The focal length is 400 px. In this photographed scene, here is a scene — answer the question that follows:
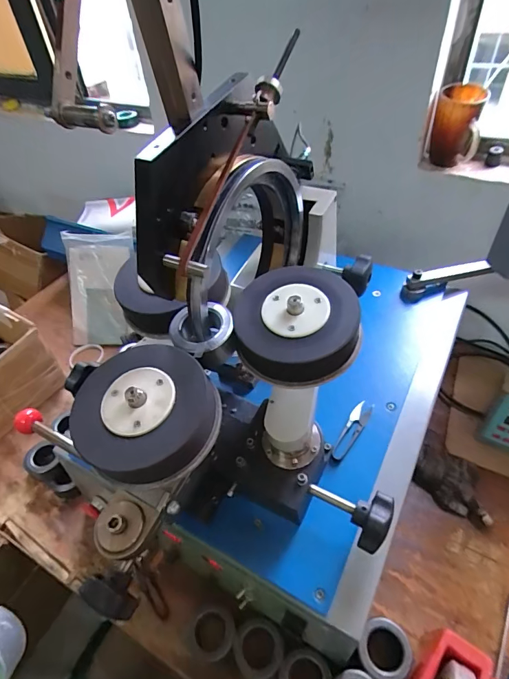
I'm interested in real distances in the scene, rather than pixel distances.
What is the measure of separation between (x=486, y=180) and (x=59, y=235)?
970 millimetres

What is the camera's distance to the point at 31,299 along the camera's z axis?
1184 mm

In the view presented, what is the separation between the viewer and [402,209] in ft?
2.850

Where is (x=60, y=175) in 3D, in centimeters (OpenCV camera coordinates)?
(-63.8, -53.6, 130.1)

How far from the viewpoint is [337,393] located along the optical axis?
601 millimetres

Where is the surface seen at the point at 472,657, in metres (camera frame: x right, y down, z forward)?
(0.260, 0.381, 0.474)

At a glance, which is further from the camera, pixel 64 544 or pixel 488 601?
pixel 64 544

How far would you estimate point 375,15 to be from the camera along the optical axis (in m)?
0.802

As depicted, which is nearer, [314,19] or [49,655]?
[314,19]

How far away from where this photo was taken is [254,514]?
0.522m

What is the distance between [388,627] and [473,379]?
0.549 metres

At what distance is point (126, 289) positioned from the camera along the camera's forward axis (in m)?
0.466

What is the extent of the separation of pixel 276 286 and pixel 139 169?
0.186m

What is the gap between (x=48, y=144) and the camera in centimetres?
121.8

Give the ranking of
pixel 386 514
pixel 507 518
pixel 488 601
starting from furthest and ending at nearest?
pixel 507 518, pixel 488 601, pixel 386 514

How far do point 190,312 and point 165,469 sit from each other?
0.177m

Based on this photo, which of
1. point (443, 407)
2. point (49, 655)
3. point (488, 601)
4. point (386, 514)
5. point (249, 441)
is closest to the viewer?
point (386, 514)

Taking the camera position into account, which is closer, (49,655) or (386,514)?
(386,514)

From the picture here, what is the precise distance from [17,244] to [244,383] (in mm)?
914

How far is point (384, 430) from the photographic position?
56.0cm

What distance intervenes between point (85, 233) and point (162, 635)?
0.860 metres

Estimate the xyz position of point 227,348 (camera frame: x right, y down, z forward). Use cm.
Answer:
(-2.9, 1.0, 42.6)

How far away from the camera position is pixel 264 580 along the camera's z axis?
0.472 m
